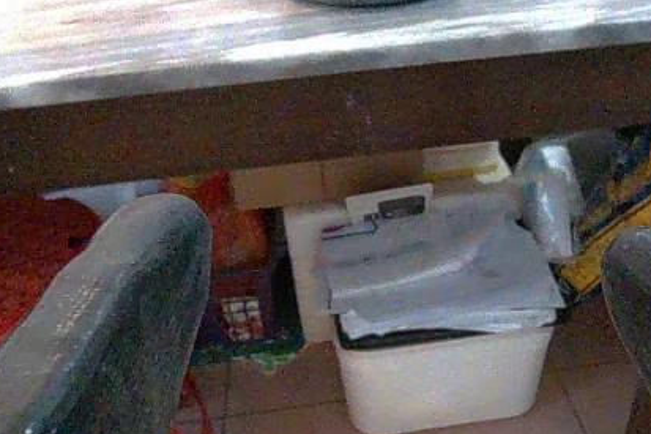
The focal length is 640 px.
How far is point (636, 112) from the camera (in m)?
0.469
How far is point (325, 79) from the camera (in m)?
0.412
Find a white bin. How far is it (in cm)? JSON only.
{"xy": [445, 351], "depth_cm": 91.6}
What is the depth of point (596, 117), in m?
0.465
